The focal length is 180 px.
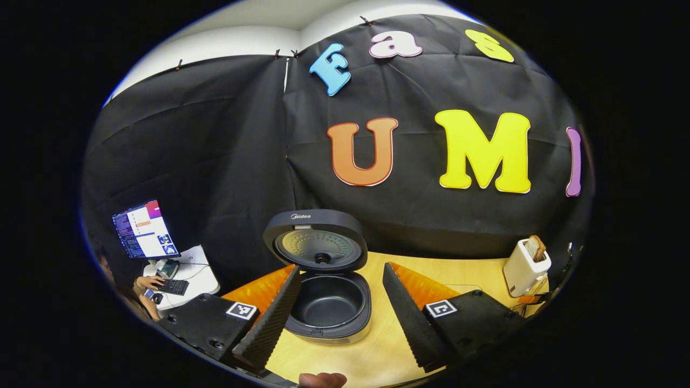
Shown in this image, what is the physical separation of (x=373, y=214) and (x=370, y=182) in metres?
0.141

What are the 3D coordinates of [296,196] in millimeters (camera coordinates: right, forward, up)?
(-267, 945, -6)

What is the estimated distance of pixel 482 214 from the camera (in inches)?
16.08

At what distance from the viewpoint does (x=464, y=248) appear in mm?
493

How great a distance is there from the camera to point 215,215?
72.7cm

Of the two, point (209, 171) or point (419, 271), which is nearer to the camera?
point (419, 271)

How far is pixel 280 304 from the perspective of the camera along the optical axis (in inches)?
3.21

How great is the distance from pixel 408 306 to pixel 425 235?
0.549 meters

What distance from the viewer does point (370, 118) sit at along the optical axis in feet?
1.934

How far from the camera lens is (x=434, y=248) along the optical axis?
561 millimetres

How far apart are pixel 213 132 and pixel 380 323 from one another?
1.116 meters

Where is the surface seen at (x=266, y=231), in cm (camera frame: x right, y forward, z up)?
(-15.1, 30.2, -7.8)

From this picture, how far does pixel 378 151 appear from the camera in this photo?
1.967ft

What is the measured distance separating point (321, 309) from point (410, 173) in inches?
21.80

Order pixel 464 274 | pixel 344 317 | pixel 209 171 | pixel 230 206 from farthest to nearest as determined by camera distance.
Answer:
1. pixel 230 206
2. pixel 209 171
3. pixel 464 274
4. pixel 344 317

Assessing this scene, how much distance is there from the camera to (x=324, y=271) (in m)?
0.412

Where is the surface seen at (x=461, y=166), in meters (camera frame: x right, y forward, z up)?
(0.351, 0.417, 0.099)

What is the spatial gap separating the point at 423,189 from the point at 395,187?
10.5 cm

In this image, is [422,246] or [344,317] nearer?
[344,317]

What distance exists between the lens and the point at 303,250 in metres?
0.374

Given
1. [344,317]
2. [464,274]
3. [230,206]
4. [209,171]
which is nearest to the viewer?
[344,317]

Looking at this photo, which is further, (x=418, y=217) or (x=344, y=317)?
(x=418, y=217)

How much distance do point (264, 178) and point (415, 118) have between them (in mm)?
781
